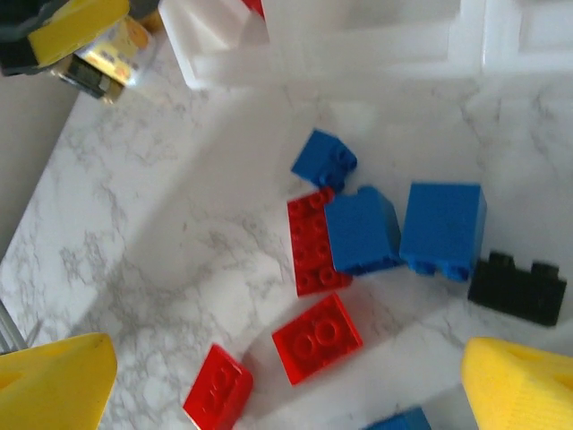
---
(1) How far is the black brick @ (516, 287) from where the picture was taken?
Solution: 0.141 meters.
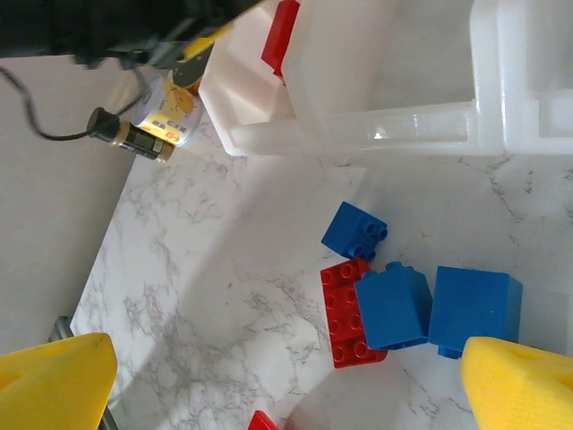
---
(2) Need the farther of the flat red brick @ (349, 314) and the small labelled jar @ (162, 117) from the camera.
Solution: The small labelled jar.
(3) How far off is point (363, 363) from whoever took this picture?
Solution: 0.203 meters.
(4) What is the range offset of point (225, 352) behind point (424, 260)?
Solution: 0.097 meters.
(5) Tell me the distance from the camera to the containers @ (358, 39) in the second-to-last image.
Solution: 0.206 meters.
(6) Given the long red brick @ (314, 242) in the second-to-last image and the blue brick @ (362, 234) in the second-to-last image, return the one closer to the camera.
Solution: The blue brick.
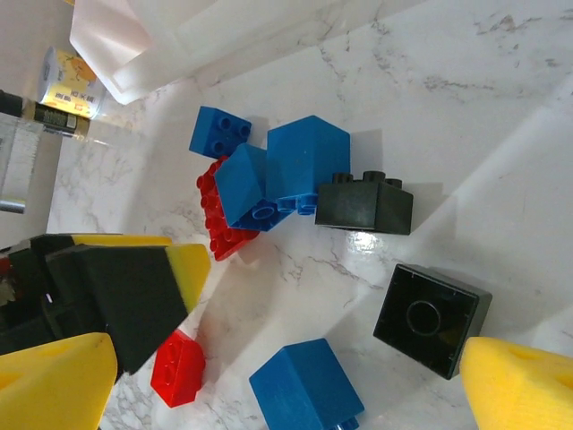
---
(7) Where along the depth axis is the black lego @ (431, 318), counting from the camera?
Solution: 0.129 meters.
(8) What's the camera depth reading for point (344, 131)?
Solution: 0.185 meters.
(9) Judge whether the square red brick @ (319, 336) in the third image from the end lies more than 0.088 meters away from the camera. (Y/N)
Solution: Y.
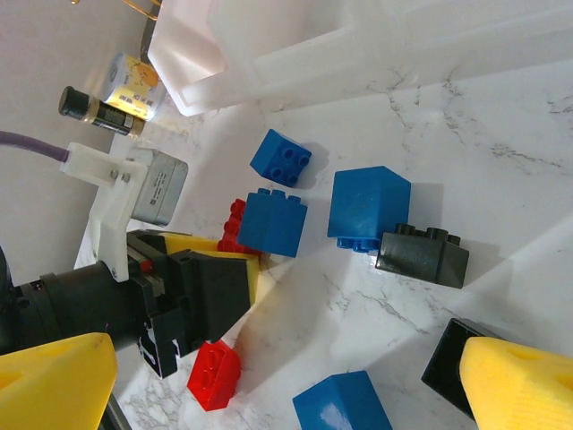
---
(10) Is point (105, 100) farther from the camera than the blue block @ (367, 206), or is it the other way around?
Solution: Point (105, 100).
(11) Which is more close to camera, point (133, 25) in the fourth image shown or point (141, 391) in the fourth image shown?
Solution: Point (141, 391) in the fourth image shown.
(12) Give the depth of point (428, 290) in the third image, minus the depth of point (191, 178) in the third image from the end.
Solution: -0.314 meters.
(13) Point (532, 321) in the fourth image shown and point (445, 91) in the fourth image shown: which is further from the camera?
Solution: Point (445, 91) in the fourth image shown.
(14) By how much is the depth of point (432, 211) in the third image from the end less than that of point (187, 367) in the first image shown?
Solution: 0.048 meters.
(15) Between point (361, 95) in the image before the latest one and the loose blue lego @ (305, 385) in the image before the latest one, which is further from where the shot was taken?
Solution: Point (361, 95) in the image before the latest one.
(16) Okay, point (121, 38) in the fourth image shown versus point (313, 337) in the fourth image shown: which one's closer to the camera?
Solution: Point (313, 337) in the fourth image shown.
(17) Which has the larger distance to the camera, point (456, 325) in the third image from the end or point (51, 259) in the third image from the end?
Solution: Point (51, 259) in the third image from the end.
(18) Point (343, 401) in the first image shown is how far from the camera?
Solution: 0.198 meters.
